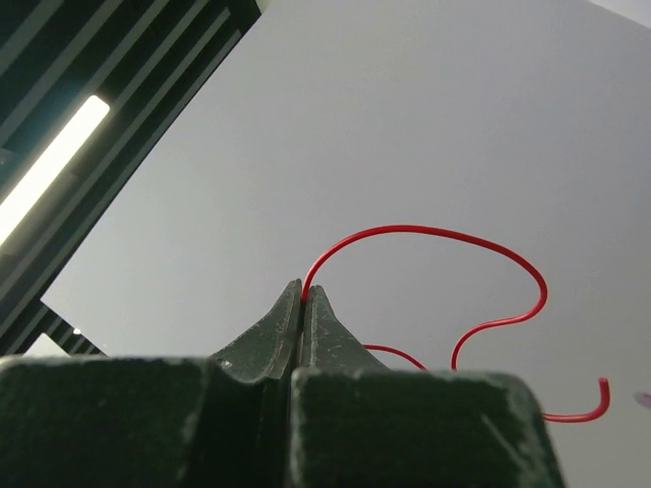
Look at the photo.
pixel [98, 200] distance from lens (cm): 223.7
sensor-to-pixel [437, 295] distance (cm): 77.4
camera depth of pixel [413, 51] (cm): 85.3
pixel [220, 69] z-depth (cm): 91.2
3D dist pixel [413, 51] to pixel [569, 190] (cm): 43.0
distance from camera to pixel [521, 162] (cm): 78.3
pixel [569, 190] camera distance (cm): 76.1
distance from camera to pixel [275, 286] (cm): 80.8
